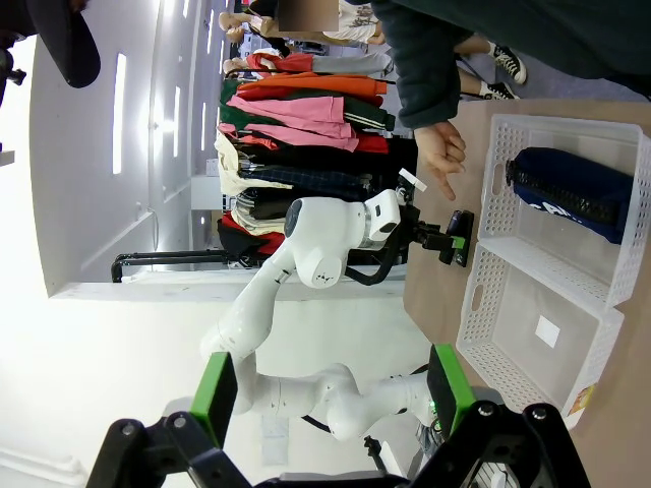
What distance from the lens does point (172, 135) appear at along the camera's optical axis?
4.438 metres

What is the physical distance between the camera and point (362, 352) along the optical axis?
2.213 meters

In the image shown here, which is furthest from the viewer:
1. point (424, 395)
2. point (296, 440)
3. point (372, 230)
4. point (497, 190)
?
point (296, 440)

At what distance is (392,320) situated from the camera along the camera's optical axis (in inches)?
86.51

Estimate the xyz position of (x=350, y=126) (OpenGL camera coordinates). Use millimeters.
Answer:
(117, 604, -1743)

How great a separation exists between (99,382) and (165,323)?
69.5 centimetres

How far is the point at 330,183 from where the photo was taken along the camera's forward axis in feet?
6.040

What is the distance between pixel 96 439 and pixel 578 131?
9.826 ft

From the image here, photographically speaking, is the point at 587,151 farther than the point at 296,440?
No

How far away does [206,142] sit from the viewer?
5.840 m

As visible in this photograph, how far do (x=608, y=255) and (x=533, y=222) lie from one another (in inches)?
6.58

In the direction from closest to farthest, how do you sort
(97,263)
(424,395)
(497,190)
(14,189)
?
(497,190)
(424,395)
(14,189)
(97,263)

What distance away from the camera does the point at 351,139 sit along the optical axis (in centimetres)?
175.6

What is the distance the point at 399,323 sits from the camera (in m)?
2.214

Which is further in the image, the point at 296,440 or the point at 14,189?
the point at 296,440

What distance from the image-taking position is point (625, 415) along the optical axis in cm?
32.6

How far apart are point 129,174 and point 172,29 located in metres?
2.015

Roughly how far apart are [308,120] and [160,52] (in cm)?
295.6

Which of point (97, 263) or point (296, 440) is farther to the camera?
point (97, 263)

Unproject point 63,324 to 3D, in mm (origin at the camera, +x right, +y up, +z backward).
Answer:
(-1622, -464, -1839)

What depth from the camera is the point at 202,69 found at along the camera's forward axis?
5309 mm

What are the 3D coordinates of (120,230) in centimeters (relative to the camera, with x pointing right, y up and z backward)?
(-190.7, 17.9, -305.3)

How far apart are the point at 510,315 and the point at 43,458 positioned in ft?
11.074
